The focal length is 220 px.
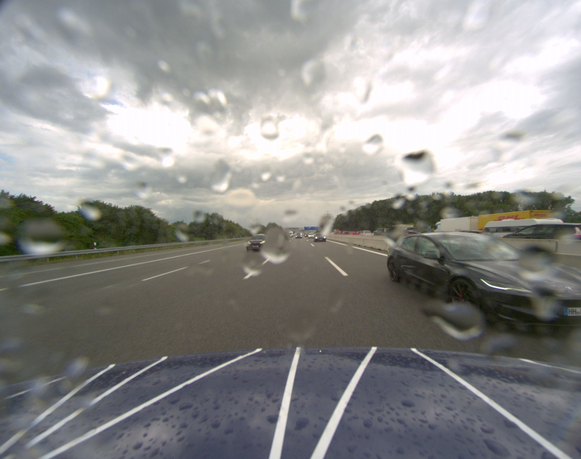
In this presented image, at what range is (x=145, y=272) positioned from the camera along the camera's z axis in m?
10.9

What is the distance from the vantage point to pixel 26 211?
2548 centimetres

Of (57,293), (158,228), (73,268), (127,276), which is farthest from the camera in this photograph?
(158,228)

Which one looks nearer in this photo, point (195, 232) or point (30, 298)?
point (30, 298)

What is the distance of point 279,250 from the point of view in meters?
21.6

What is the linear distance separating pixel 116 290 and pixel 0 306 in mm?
2356

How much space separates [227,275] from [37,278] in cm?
866

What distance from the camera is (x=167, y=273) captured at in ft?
34.3

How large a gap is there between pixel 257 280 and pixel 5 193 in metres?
36.3

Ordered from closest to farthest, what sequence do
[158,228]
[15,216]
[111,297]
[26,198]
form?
[111,297]
[15,216]
[26,198]
[158,228]

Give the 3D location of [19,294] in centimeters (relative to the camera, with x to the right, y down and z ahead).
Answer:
(-845, 205, 729)

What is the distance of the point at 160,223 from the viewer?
4250 cm

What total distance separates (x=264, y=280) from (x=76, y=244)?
34074mm

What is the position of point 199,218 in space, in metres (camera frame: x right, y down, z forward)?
(-27.15, -3.27, 68.51)

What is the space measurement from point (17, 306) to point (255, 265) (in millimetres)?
7830

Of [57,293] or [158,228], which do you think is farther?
[158,228]

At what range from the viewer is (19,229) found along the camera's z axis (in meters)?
22.9

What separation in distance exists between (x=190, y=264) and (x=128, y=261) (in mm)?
6484

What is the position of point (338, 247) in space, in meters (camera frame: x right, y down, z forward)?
(5.06, 1.83, 22.95)

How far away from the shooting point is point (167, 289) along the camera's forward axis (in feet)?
24.1

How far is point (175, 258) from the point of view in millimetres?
17093

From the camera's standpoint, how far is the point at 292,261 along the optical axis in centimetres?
1318

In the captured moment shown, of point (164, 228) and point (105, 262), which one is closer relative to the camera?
point (105, 262)
